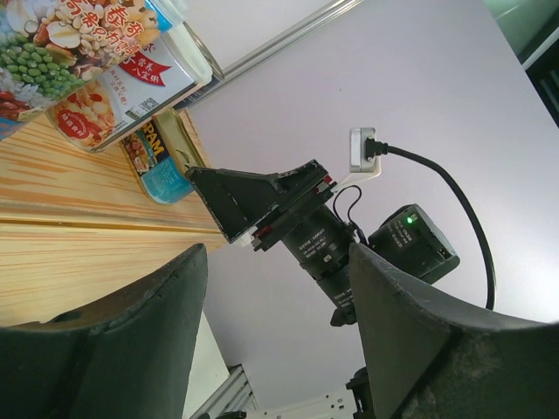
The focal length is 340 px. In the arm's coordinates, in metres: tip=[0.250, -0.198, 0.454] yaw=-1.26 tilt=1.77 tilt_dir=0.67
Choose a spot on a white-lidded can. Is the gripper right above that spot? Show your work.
White-lidded can: at (113, 105)
Spot straight below the gripper: (72, 353)
Gap right in the image ≈ -0.098 m (measured parallel to the ground, though from here the point appears right of the landing spot)
Gap up in the image ≈ 0.146 m
Image right, in the arm's axes = (cos(yaw), sin(yaw)) = (cos(-1.26), sin(-1.26)) = (0.306, -0.952)
Image up, in the arm's axes = (-sin(yaw), cos(yaw)) = (0.952, 0.306)
Move = gap right · image right + gap up · image up = -0.098 · (0.306, -0.952) + 0.146 · (0.952, 0.306) = (0.109, 0.138) m
Target = tip + move = (0.250, -0.198) + (0.109, 0.138) = (0.359, -0.060) m
Distance to move = √(0.109² + 0.138²) = 0.176 m
Lined up (within 0.02 m)? 0.176 ≥ 0.02, so no
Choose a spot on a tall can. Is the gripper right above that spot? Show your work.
Tall can: at (58, 44)
Spot straight below the gripper: (72, 353)
Gap right in the image ≈ -0.125 m
Gap up in the image ≈ 0.059 m
Image right, in the arm's axes = (cos(yaw), sin(yaw)) = (cos(-1.26), sin(-1.26)) = (0.306, -0.952)
Image up, in the arm's axes = (-sin(yaw), cos(yaw)) = (0.952, 0.306)
Move = gap right · image right + gap up · image up = -0.125 · (0.306, -0.952) + 0.059 · (0.952, 0.306) = (0.018, 0.137) m
Target = tip + move = (0.250, -0.198) + (0.018, 0.137) = (0.268, -0.061) m
Distance to move = √(0.018² + 0.137²) = 0.138 m
Lined up (within 0.02 m)? 0.138 ≥ 0.02, so no
